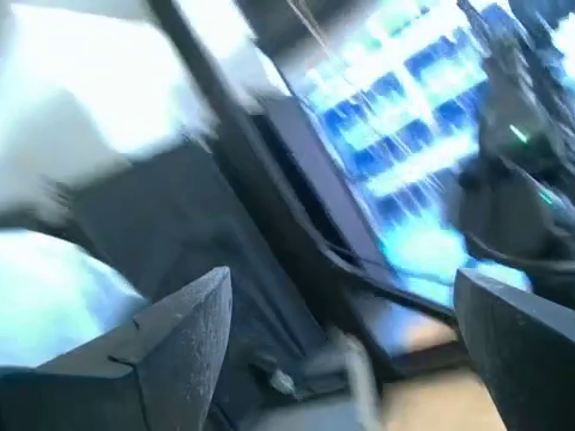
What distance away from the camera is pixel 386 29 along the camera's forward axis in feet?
9.335

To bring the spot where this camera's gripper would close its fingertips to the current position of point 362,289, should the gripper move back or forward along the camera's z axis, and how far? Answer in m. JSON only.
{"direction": "forward", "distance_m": 0.497}

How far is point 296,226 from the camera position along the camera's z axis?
604 millimetres

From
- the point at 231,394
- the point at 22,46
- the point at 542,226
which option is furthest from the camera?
the point at 22,46

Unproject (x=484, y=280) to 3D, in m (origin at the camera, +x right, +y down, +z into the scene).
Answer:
(0.049, 0.016, 0.093)

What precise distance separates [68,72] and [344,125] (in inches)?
78.71

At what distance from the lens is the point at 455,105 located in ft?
9.000

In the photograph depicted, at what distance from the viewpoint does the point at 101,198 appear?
2.459ft

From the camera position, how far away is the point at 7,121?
174.3cm

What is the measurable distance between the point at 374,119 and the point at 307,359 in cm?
254.3

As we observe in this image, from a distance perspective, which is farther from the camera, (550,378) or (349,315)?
(349,315)

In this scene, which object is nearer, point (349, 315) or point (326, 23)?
point (349, 315)

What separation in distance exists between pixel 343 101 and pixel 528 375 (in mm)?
3197

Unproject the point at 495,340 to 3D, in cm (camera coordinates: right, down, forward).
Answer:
(4.7, 2.8, 8.4)

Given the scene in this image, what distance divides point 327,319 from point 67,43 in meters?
1.708

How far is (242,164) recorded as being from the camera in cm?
59.5

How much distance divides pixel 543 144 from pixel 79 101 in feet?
6.064

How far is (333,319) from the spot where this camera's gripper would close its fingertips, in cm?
55.5

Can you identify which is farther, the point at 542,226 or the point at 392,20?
the point at 392,20

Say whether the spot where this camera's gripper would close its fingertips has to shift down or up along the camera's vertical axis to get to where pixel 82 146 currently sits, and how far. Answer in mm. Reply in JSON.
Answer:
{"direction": "up", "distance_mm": 317}

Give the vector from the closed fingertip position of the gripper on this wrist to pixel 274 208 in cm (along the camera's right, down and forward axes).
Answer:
(-3.6, -2.9, 49.6)

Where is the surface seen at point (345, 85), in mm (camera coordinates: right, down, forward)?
(463, -1027, 3061)

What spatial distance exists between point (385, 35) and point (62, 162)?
2.312 meters

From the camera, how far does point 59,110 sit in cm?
173.4

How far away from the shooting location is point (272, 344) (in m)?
0.785

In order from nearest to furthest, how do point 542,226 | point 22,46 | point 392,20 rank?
1. point 542,226
2. point 22,46
3. point 392,20

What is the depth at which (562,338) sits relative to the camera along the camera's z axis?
0.212 feet
